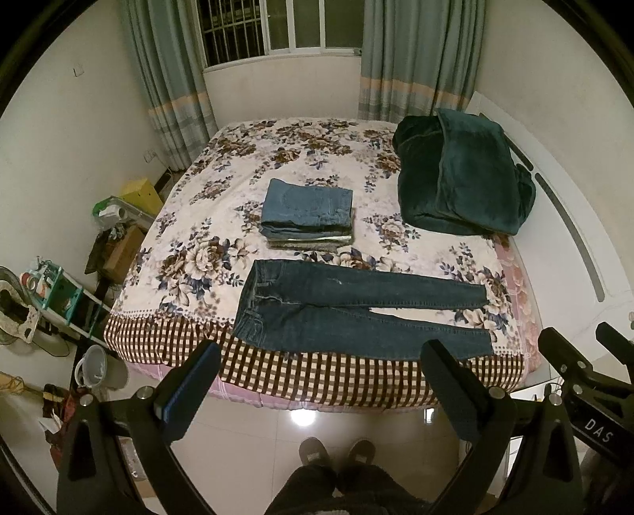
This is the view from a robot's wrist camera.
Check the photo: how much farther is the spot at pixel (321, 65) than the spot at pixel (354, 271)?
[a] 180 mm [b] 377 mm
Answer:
b
